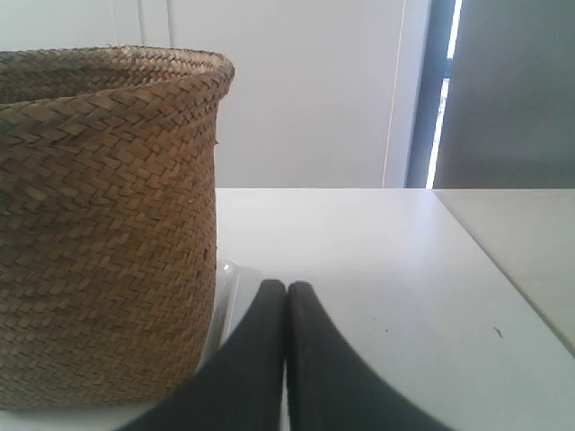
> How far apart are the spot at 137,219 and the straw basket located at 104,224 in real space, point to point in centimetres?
2
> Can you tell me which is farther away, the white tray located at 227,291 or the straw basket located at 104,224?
white tray
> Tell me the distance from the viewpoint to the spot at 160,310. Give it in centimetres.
29
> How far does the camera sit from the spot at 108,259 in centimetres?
26
